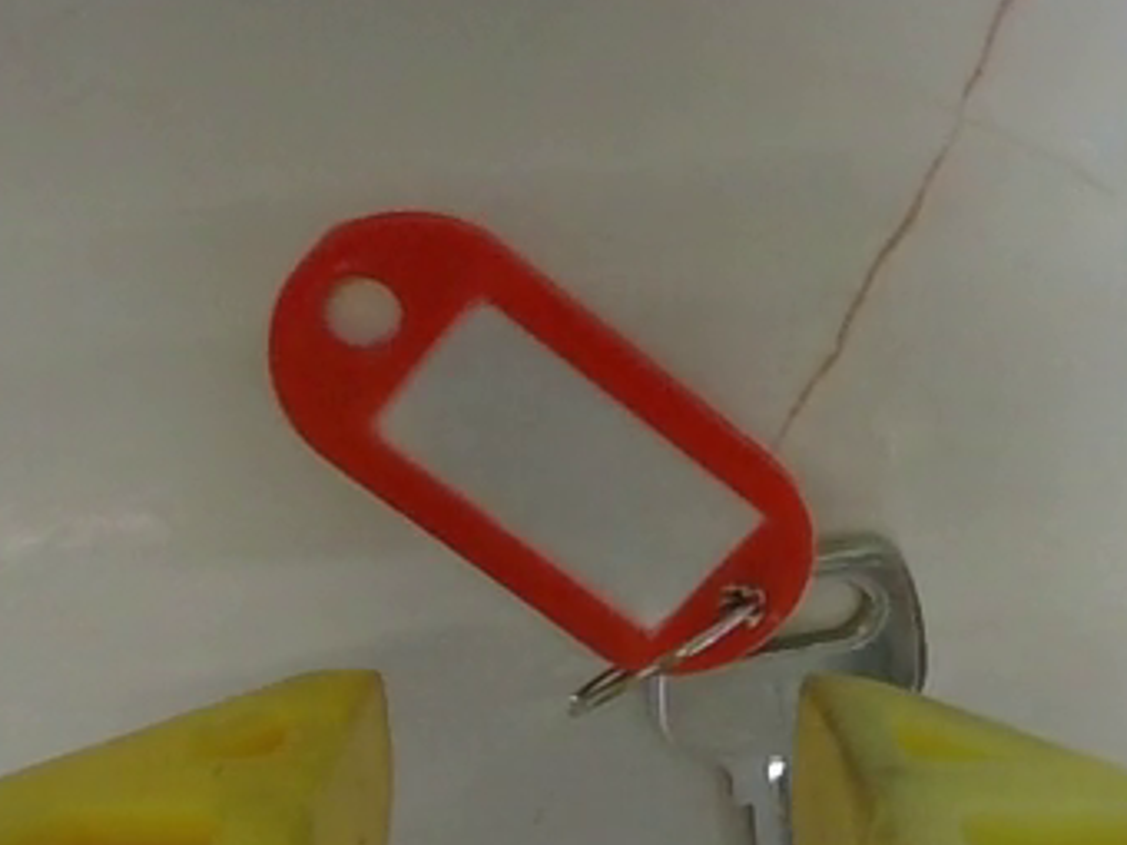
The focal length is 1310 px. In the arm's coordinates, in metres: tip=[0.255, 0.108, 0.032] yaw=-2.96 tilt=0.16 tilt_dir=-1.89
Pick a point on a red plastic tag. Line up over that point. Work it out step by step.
Red plastic tag: at (538, 432)
Spot straight below the gripper: (582, 607)
Offset right in the image ≈ -0.003 m
Offset up in the image ≈ 0.016 m
Image right, in the arm's axes = (cos(yaw), sin(yaw)) = (cos(-2.96), sin(-2.96)) = (-0.984, -0.181)
Image up, in the arm's axes = (-sin(yaw), cos(yaw)) = (0.181, -0.984)
Move = offset right * image right + offset up * image up = -0.003 * (-0.984, -0.181) + 0.016 * (0.181, -0.984) = (0.006, -0.015) m
New position = tip + move = (0.255, 0.108) + (0.006, -0.015) = (0.261, 0.093) m
Distance to move = sqrt(0.006^2 + (-0.015)^2) = 0.016 m
Lined up to begin with (within 0.02 m)? 0.016 < 0.02, so yes
